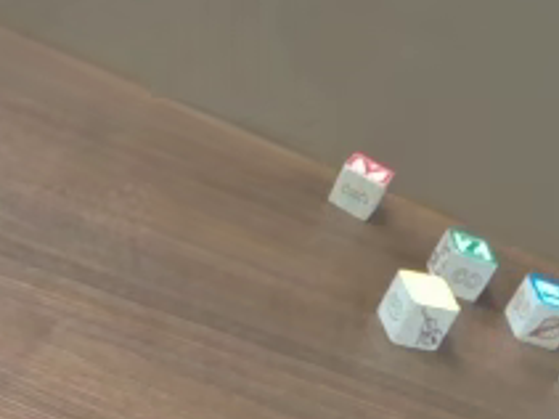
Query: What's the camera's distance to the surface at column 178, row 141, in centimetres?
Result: 57.5
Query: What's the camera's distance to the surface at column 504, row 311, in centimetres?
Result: 54.4
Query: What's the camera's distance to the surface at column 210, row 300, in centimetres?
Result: 43.4
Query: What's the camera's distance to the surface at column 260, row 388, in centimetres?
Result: 39.2
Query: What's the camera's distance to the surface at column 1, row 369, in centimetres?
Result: 34.1
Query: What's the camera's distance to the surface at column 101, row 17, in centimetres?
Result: 61.9
